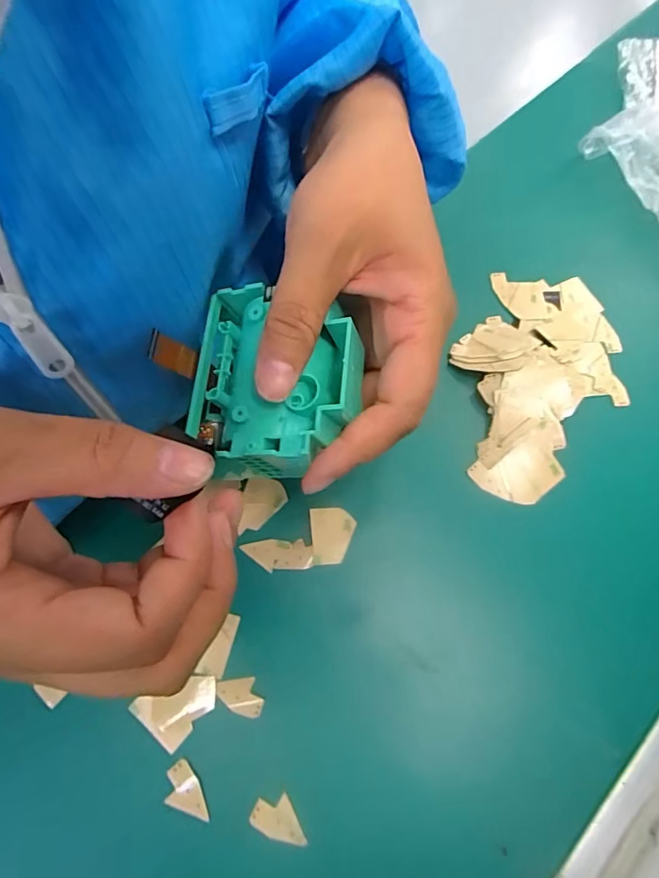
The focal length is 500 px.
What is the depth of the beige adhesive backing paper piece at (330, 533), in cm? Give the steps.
Edges: (333, 507), (333, 565)
True size ≈ 3.1 cm
Size in the image = 565 - 507 = 58 px
Distance from the camera = focal length × true size / size in the image = 500 × 3.1 / 58 = 26.7 cm
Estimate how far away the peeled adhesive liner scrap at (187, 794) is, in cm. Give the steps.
Edges: (181, 758), (199, 820)
True size ≈ 2.8 cm
Size in the image = √((199 - 181)² + (820 - 758)²) = 65 px
Distance from the camera = focal length × true size / size in the image = 500 × 2.8 / 65 = 21.5 cm
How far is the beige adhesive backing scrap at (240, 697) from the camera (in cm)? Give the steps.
Edges: (217, 698), (262, 698)
True size ≈ 2.1 cm
Size in the image = 262 - 217 = 45 px
Distance from the camera = focal length × true size / size in the image = 500 × 2.1 / 45 = 23.3 cm
